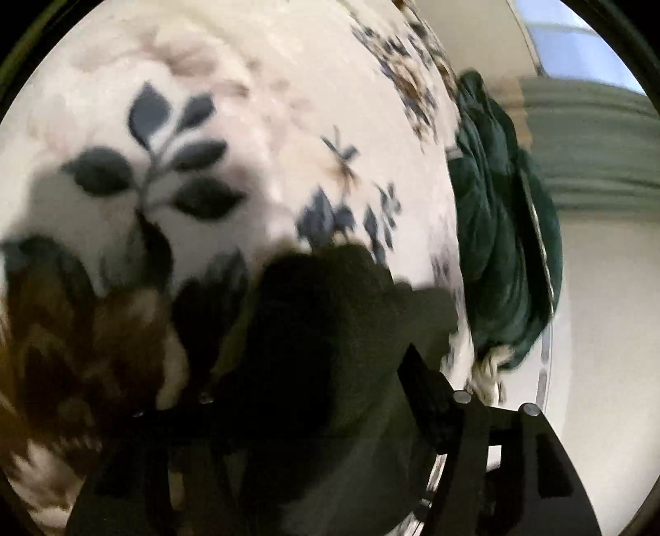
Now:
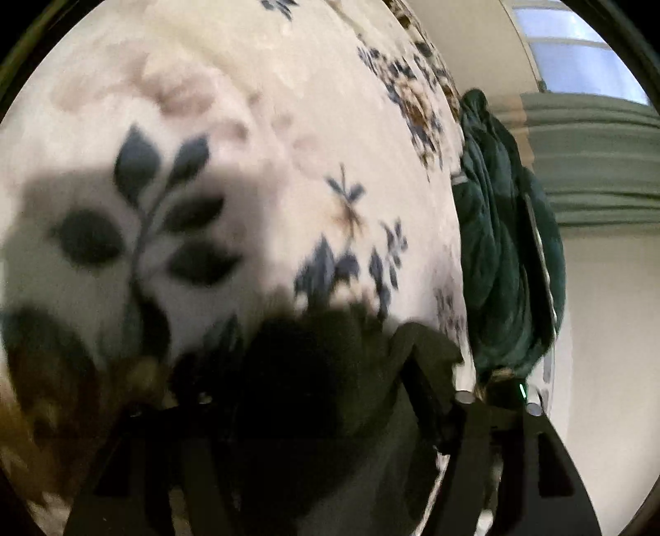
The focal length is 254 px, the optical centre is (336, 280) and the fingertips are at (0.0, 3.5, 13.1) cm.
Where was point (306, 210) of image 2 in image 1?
[303, 161]
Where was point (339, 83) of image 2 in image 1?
[333, 56]
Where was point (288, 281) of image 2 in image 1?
[288, 222]
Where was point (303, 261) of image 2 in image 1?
[302, 205]
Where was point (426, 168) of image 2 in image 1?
[420, 139]
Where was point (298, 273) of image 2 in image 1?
[298, 215]
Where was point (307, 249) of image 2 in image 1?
[304, 195]
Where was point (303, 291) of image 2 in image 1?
[304, 233]
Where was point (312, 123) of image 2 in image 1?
[308, 89]
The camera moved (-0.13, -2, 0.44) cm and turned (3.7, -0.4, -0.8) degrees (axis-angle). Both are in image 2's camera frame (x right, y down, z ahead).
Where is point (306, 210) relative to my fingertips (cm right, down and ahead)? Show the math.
Same point in image 1: (303, 161)
Lens distortion: too large to triangulate
Depth by eye ≈ 12.6 cm
Right of the camera = (x − centre x) × depth ÷ focal length = (306 − 336) × 12.6 ÷ 254 = -1.5 cm
Down from the camera = (y − centre y) × depth ÷ focal length = (210 − 280) × 12.6 ÷ 254 = -3.5 cm
Offset = (right, down, depth) − fingertips = (-1.5, -3.5, 12.6) − (0.0, 3.5, 13.1) = (-1.5, -7.0, -0.5) cm
Between the fingers? no
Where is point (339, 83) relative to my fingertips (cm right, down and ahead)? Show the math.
Same point in image 1: (333, 56)
Lens distortion: too large to triangulate
Depth by eye ≈ 15.1 cm
Right of the camera ≈ 0.2 cm
Down from the camera ≈ -15.0 cm
Offset = (right, down, depth) − fingertips = (0.2, -15.0, 15.1) − (0.0, 3.5, 13.1) = (0.2, -18.5, 2.0) cm
Between the fingers? no
